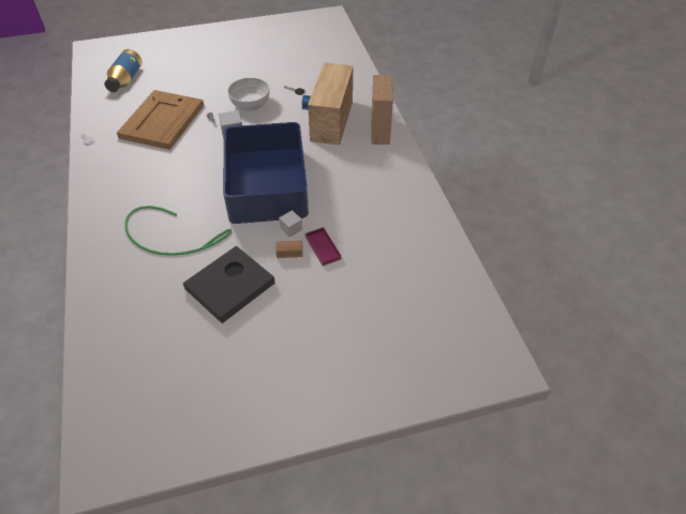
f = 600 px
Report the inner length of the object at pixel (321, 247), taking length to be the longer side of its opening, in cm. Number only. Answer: 7
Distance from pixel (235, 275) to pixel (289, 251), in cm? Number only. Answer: 10
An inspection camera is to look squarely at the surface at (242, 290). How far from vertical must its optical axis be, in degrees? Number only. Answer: 1
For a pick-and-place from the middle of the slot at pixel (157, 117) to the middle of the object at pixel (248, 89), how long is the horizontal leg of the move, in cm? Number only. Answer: 19
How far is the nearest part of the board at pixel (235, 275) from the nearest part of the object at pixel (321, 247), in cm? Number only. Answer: 8
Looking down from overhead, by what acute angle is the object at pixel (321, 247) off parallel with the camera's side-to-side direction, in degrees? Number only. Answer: 64
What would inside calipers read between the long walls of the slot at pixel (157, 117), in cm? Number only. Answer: 4
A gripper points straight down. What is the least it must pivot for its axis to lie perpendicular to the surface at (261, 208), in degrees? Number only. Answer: 90
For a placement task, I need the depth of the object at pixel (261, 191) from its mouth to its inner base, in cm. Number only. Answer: 6
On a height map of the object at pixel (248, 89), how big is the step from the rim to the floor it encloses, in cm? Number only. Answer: 3
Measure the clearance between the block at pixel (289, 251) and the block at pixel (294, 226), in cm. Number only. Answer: 2
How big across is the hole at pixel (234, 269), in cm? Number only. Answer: 3
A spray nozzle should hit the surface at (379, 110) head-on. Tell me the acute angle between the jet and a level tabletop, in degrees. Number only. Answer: 0
